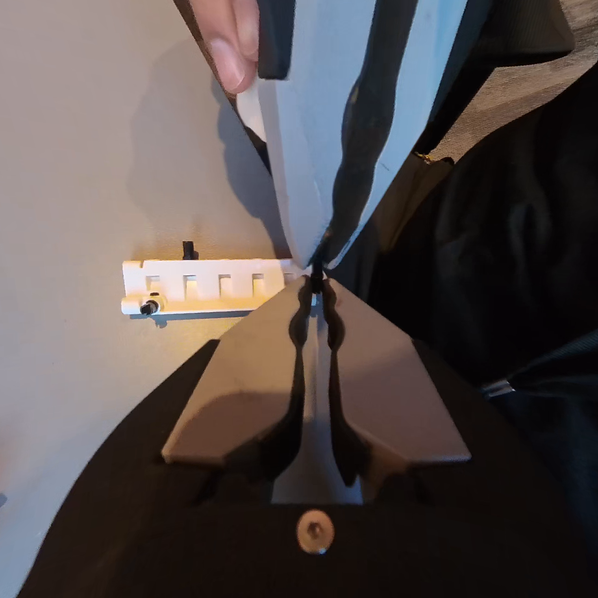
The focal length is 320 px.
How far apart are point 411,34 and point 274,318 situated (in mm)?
96

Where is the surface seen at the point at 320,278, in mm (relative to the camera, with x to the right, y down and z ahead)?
(10, -8, 133)

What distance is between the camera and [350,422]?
69 millimetres

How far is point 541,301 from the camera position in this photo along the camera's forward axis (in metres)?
0.152

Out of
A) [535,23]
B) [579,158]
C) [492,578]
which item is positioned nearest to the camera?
[492,578]

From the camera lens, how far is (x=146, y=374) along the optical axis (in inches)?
5.91

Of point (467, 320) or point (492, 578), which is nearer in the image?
point (492, 578)

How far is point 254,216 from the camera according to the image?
0.178 meters

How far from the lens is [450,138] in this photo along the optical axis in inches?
43.49

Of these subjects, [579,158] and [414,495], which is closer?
[414,495]

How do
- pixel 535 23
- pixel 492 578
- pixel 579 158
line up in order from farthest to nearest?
pixel 535 23
pixel 579 158
pixel 492 578

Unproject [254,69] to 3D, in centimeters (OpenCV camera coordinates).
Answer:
(-1.5, -8.1, 11.8)

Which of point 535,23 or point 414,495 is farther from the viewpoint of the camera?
point 535,23

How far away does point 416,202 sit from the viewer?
30.0cm

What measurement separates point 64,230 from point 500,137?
27.1 centimetres

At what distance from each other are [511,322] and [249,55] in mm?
168

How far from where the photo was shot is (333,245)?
129mm

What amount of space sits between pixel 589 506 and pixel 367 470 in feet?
0.524

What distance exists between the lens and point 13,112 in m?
0.167

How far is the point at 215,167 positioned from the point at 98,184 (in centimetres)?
5.8

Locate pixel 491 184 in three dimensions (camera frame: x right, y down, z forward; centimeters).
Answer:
(12.3, -7.2, 19.6)

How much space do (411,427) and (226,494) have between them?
4.0 centimetres

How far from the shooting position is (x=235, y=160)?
0.184 m
